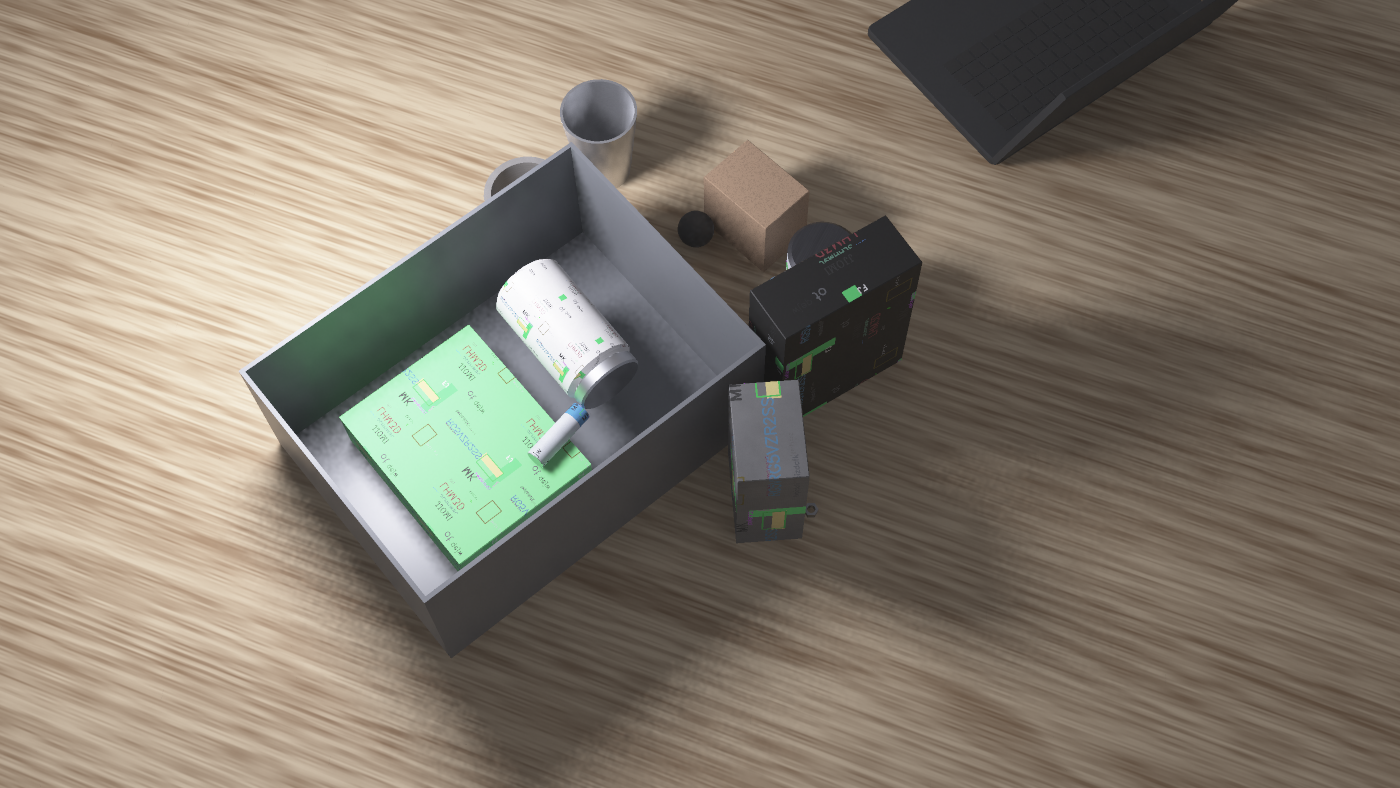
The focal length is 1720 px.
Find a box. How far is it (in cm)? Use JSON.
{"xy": [767, 460], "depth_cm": 159.1}
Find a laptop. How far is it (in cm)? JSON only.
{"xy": [1029, 57], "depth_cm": 196.4}
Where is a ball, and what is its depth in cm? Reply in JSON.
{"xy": [695, 229], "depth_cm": 184.3}
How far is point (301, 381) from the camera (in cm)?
171.0
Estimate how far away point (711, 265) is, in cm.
186.6
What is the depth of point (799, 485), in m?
1.601
